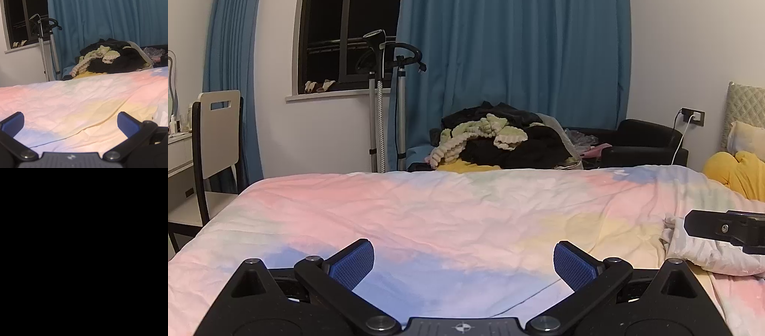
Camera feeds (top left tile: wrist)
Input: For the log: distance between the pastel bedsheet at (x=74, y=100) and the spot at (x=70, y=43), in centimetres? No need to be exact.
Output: Approximately 119 centimetres.
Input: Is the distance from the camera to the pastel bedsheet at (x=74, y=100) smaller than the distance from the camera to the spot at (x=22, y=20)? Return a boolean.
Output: True
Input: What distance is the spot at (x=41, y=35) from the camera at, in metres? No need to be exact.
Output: The spot at (x=41, y=35) sits about 1.31 metres away.
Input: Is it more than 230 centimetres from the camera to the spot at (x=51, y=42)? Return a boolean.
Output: False
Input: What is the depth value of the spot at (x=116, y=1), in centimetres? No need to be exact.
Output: About 146 centimetres.
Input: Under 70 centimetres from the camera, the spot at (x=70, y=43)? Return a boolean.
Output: False
